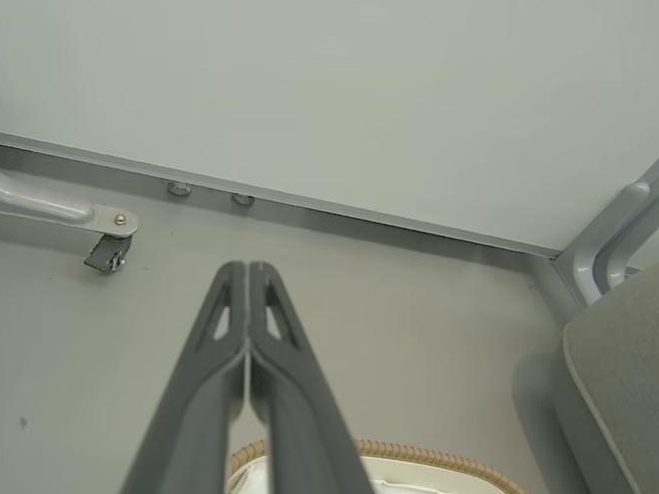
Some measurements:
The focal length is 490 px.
Point (4, 251) further away than point (580, 74)? Return a boolean.
=> false
distance camera point (5, 247)
=> 0.558 m
distance from camera to point (637, 25)?
=> 0.630 m
Which one is more distant from the lens: point (537, 393) or point (366, 105)?
=> point (537, 393)
Please tell me the depth of point (18, 437) as seen from the camera.
=> 0.424 m
How far do you reckon point (4, 251) is from point (580, 74)?
=> 0.762 m
Please compute the straight-line distance between point (18, 437) and point (537, 393).
=> 0.679 m
